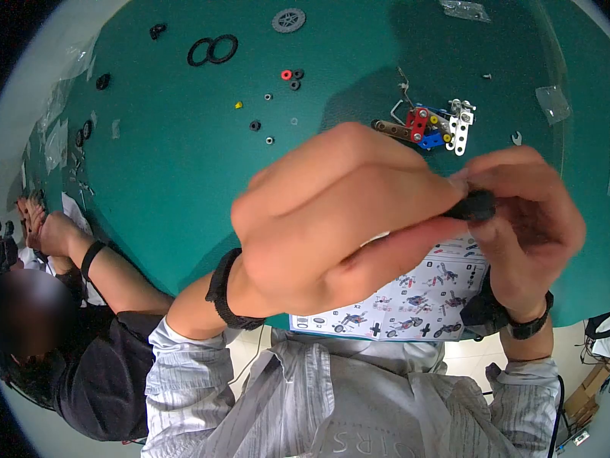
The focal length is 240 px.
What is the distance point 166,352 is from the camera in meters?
0.223

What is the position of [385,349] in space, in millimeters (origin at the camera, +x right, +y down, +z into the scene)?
(133, 204, 343)

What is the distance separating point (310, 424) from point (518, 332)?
240mm

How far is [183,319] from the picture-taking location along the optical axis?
0.769ft

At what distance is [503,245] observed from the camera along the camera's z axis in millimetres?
81

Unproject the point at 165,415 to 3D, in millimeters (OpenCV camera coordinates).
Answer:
(-157, 191, 156)

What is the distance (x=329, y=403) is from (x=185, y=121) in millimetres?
376

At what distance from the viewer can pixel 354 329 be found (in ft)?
0.876

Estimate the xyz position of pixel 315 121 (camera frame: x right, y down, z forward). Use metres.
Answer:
(0.008, -0.101, 0.204)

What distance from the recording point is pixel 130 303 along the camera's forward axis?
29.6 centimetres

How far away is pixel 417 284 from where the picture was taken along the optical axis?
225 millimetres

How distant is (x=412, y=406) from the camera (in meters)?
0.210

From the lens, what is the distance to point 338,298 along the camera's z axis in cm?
11.0

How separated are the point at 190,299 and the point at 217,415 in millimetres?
142

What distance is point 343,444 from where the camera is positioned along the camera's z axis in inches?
6.18
